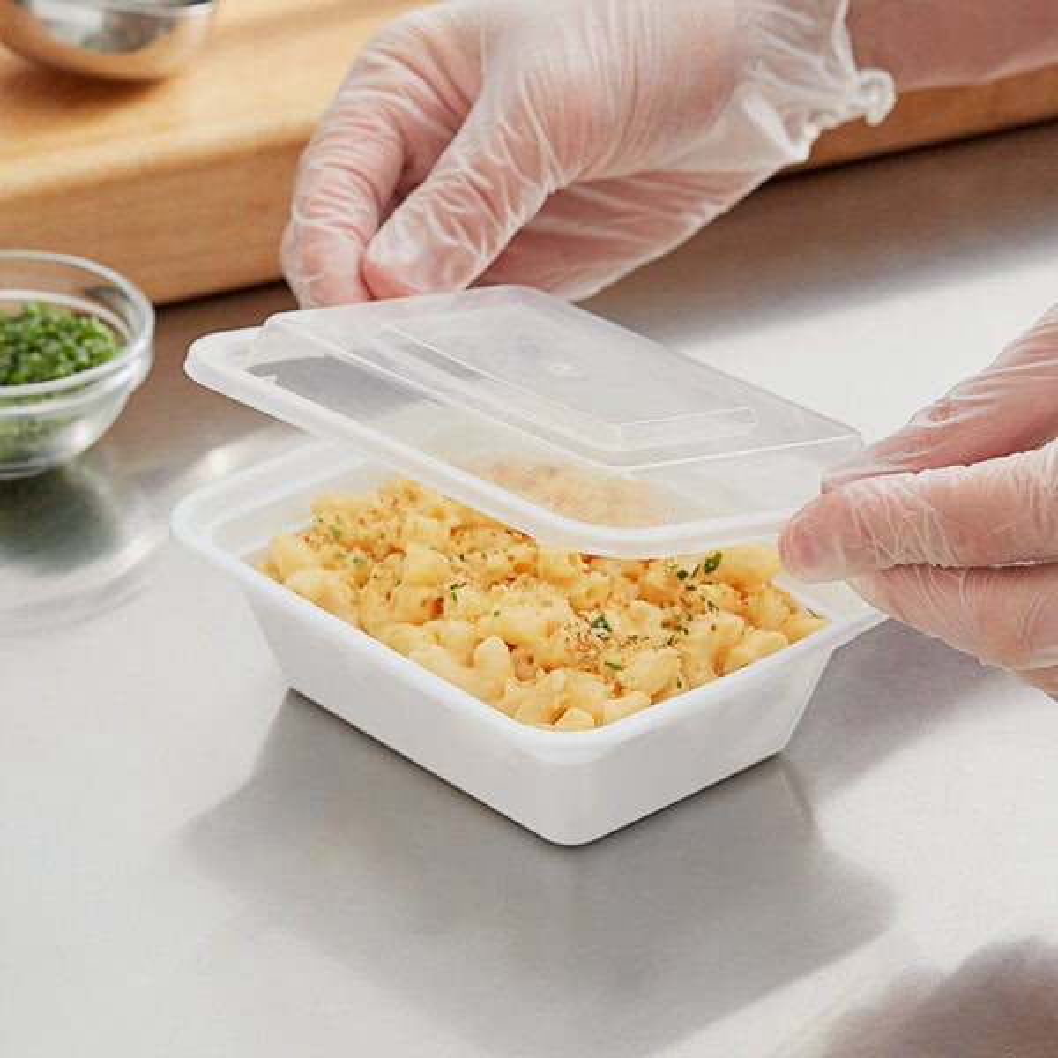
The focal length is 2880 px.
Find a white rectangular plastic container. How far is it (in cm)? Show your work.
Location: (464, 722)
Opposite edges: (173, 526), (750, 764)
Size in pixels = √((750 − 173)² + (764 − 526)²) = 624 px
Physical size ≈ 14.4 cm
Depth = focal length × physical size ÷ size in pixels = 2880 × 14.4 ÷ 624 = 66.5 cm
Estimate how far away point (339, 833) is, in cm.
66.6
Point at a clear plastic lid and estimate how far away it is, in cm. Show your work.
Location: (536, 418)
Opposite edges: (203, 339), (817, 482)
Size in pixels = √((817 − 203)² + (482 − 339)²) = 630 px
Physical size ≈ 14.3 cm
Depth = focal length × physical size ÷ size in pixels = 2880 × 14.3 ÷ 630 = 65.4 cm
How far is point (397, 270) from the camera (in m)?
0.732
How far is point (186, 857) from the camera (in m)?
0.660
